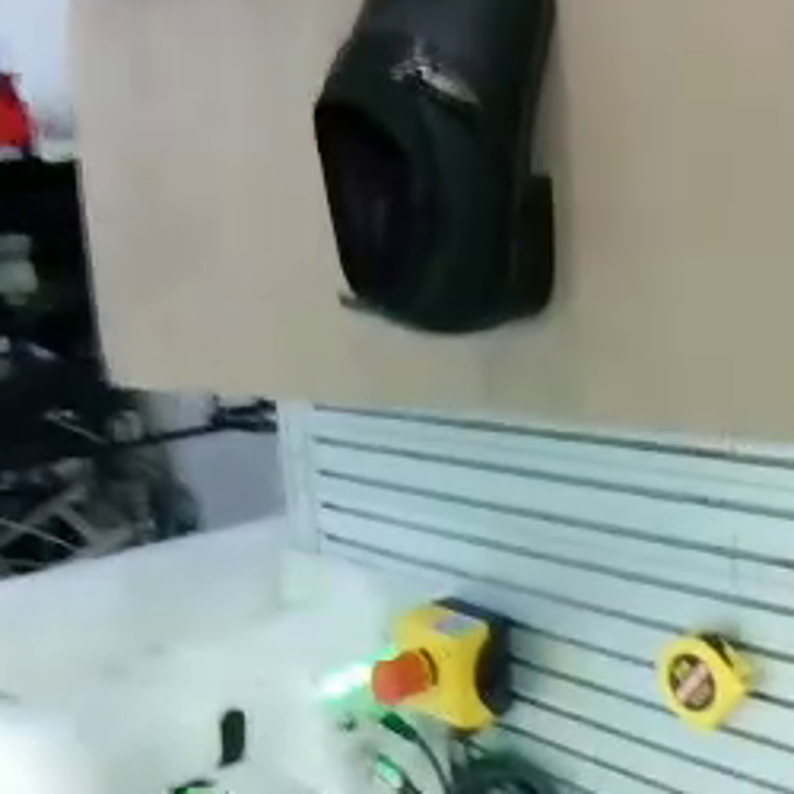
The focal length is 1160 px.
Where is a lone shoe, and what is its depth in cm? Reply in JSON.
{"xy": [443, 74], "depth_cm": 51.2}
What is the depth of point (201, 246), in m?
0.841
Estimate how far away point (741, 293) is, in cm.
49.8
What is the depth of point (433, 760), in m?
0.905
